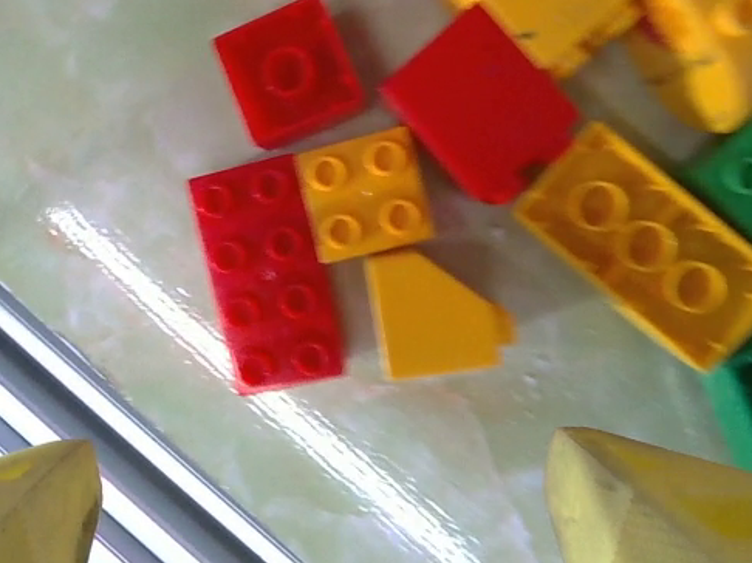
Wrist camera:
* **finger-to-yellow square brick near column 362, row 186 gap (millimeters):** 86
